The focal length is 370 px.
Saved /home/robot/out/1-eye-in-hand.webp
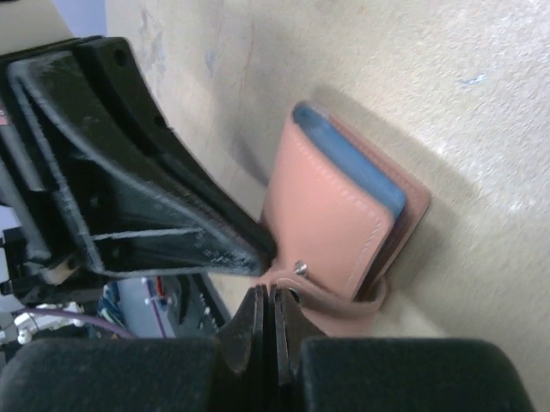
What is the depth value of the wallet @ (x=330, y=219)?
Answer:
Somewhere near 13.6 cm.
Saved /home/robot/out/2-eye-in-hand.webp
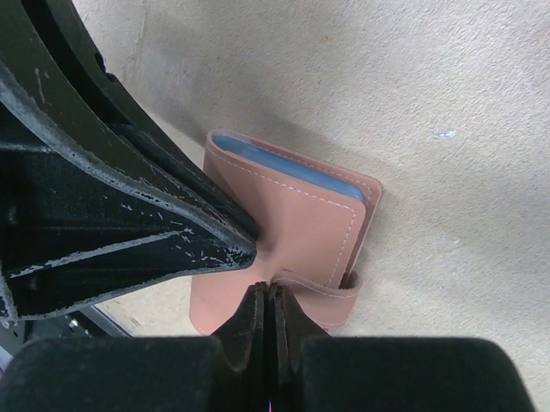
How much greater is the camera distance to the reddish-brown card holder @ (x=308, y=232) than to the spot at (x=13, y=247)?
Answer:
It's 4.3 cm deeper.
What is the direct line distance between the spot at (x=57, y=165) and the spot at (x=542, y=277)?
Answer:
I'd say 16.4 cm.
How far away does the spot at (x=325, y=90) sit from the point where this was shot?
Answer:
Somewhere near 14.2 cm.
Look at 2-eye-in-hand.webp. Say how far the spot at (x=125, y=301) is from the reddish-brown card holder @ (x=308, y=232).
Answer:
Roughly 17.5 cm.
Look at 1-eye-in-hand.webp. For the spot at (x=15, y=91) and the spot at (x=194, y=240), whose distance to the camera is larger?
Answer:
Looks like the spot at (x=194, y=240).
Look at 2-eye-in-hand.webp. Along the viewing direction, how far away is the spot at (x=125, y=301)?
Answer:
Around 25.9 cm.
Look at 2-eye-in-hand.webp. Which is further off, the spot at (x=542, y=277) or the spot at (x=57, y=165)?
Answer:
My answer is the spot at (x=542, y=277).
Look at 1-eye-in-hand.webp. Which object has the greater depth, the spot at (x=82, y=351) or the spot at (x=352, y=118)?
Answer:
My answer is the spot at (x=352, y=118).
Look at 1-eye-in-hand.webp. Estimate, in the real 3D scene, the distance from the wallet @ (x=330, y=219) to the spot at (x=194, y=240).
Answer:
They're about 7.0 cm apart.
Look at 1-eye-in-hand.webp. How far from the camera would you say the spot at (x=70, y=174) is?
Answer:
About 15.7 cm from the camera.
